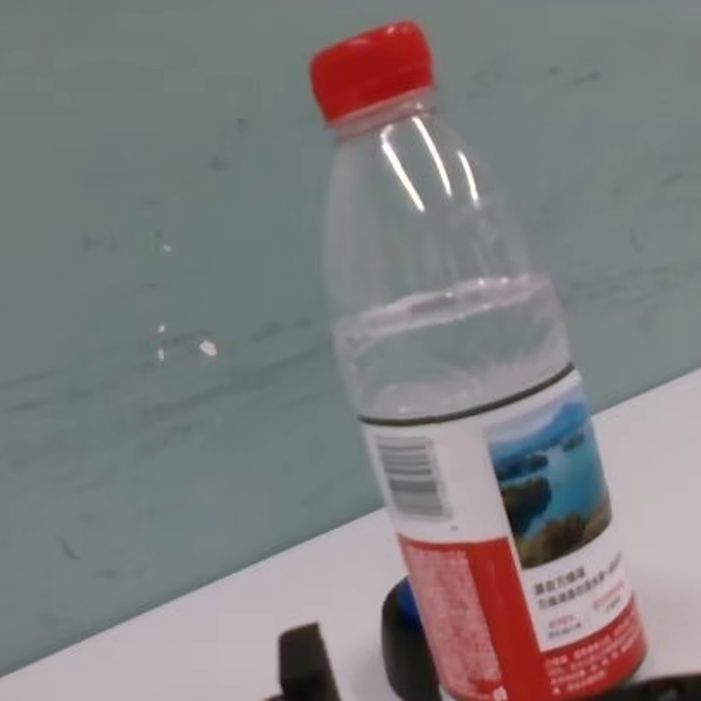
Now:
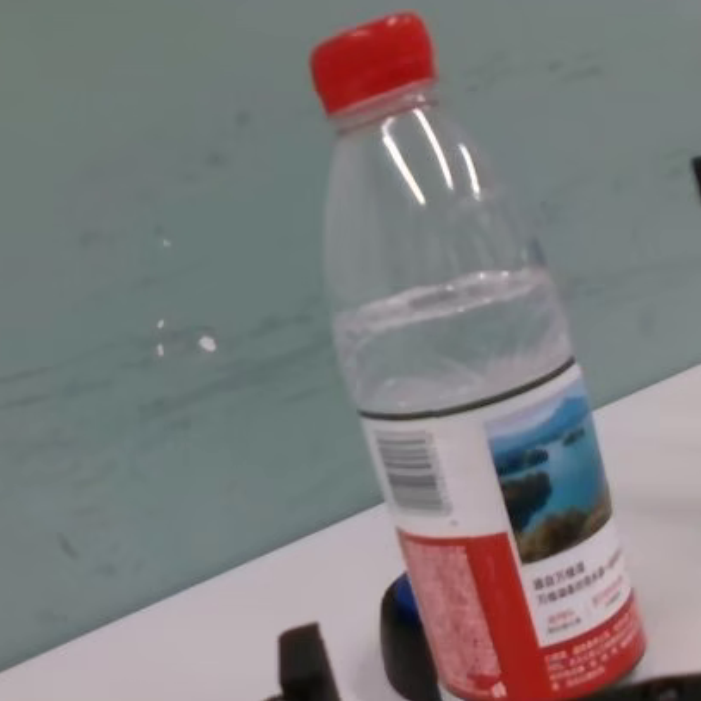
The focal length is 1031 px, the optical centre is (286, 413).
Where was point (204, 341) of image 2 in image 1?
[204, 346]
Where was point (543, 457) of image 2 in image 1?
[543, 462]
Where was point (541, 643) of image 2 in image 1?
[542, 647]
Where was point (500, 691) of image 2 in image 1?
[501, 695]
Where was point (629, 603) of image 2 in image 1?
[630, 607]
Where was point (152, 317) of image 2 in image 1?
[152, 323]
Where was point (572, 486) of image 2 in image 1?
[572, 491]
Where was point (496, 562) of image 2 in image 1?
[497, 567]
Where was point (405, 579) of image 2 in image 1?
[406, 584]
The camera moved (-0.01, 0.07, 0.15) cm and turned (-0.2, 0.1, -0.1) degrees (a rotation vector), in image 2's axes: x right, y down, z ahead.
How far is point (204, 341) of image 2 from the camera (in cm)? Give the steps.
Same point in image 1: (204, 346)
Lens distortion: small
Corrected for the turn = (204, 346) rotated by (0.2, -0.1, 0.1) degrees = (202, 342)
Shift in x = 202 - 204 = -2 px, too small to triangulate
Depth by eye ≈ 56.2 cm
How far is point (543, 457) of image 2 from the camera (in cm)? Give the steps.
Same point in image 1: (543, 462)
Lens distortion: small
Corrected for the turn = (543, 462) rotated by (0.2, -0.1, 0.1) degrees = (541, 459)
Shift in x = 541 - 543 = -2 px, too small to triangulate
Depth by eye ≈ 27.8 cm
